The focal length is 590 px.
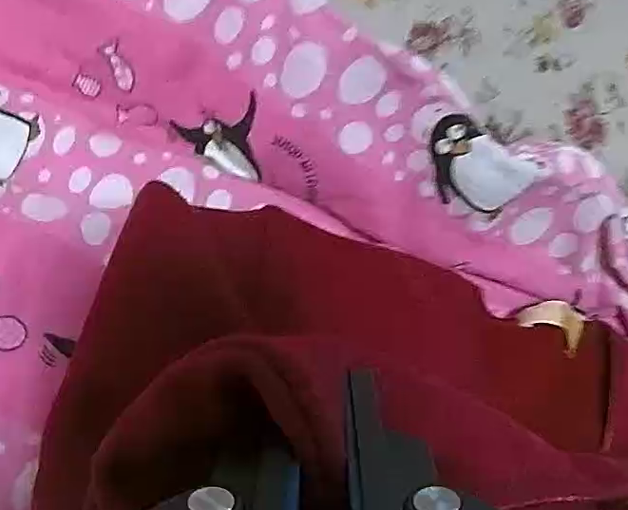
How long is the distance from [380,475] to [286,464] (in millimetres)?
16

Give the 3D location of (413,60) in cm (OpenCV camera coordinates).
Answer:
(4.2, -8.2, 23.3)

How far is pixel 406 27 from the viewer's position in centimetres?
25.6

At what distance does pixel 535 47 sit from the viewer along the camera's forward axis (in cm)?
26.7

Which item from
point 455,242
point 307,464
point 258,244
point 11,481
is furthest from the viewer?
point 455,242

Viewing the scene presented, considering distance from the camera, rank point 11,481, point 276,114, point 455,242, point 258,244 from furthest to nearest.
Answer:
point 455,242
point 276,114
point 258,244
point 11,481

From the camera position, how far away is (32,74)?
0.764 ft

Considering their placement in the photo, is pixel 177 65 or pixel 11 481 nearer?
pixel 11 481

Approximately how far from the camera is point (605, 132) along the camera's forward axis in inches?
11.03

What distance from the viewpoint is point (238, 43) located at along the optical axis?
0.23 m

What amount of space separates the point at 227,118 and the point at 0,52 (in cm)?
11.2

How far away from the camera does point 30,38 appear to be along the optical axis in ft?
0.74

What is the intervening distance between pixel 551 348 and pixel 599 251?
6.1 centimetres

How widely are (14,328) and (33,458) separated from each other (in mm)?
45

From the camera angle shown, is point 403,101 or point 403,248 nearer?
point 403,101

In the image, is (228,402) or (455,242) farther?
(455,242)

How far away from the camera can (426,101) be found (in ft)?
0.78

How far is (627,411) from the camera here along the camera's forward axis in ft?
0.88

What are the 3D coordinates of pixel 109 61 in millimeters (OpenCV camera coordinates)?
(-90, -84, 236)

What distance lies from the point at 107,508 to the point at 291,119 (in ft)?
0.60

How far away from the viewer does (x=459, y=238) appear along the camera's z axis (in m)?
0.27

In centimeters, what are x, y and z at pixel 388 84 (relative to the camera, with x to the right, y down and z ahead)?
(3.1, -7.1, 23.5)

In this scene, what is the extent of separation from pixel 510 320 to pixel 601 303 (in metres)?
0.07
